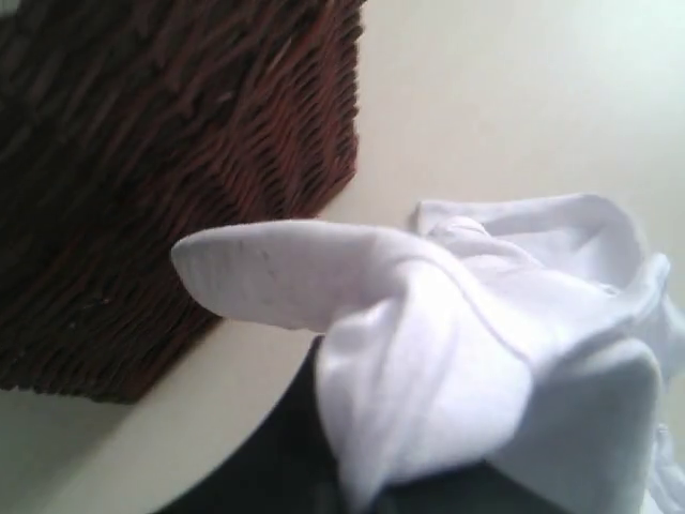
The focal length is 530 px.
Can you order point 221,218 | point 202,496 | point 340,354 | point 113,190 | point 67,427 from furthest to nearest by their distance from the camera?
point 67,427 → point 221,218 → point 113,190 → point 340,354 → point 202,496

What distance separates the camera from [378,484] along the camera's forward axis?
0.06 meters

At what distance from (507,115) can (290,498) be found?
0.44 metres

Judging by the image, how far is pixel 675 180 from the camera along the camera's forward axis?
0.42 metres

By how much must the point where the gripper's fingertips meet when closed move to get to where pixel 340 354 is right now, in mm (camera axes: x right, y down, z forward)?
(-2, -8, -17)

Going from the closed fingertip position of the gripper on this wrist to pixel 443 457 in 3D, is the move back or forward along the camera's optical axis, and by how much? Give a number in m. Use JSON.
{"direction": "back", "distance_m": 0.050}

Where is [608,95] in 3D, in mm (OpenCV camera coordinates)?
(226, -116, 449)

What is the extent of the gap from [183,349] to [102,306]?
0.451 ft

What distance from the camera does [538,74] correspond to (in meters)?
0.46

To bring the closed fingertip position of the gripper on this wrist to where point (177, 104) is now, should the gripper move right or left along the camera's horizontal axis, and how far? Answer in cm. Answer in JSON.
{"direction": "left", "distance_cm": 6.5}

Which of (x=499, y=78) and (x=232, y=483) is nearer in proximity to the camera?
(x=232, y=483)

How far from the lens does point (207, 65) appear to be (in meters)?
0.20

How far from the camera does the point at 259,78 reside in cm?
23.5

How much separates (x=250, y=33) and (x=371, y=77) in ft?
0.93

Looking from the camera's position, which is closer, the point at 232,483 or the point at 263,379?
the point at 232,483

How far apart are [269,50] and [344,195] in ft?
0.73

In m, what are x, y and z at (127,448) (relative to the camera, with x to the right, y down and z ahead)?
(-0.157, 0.159, 0.394)

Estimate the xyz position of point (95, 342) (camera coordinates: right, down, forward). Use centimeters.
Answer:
(-13.7, 6.1, 29.8)

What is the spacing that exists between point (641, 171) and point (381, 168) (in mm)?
207

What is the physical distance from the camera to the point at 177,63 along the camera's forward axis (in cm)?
19.1

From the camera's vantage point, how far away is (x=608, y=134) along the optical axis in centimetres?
43.8

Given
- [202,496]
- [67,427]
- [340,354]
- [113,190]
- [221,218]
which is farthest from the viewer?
[67,427]

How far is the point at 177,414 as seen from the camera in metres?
0.40

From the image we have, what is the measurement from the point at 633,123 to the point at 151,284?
39.4 cm

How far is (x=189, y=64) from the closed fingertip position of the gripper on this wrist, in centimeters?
13.4

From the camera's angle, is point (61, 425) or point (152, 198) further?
point (61, 425)

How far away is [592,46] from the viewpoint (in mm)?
466
